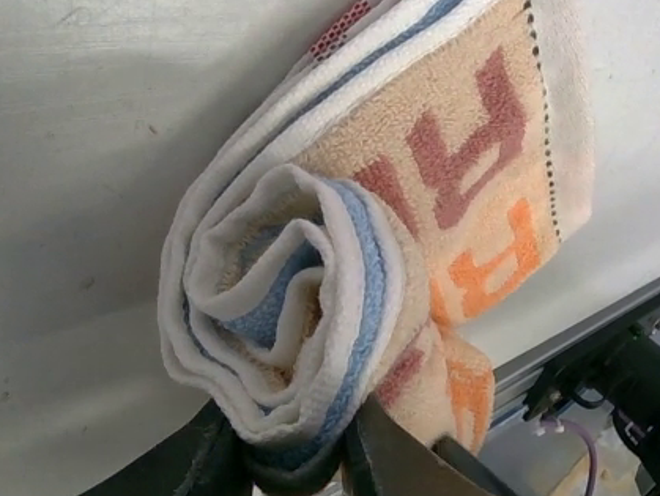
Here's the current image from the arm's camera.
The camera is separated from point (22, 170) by 11.5 cm.
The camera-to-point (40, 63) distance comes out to 10.5 cm.
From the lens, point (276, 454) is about 11.1 cm away.
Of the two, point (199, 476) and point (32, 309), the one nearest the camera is point (199, 476).
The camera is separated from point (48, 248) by 12.8 cm.
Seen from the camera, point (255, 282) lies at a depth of 11.7 cm.
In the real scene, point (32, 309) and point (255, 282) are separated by 5.6 cm, point to point.
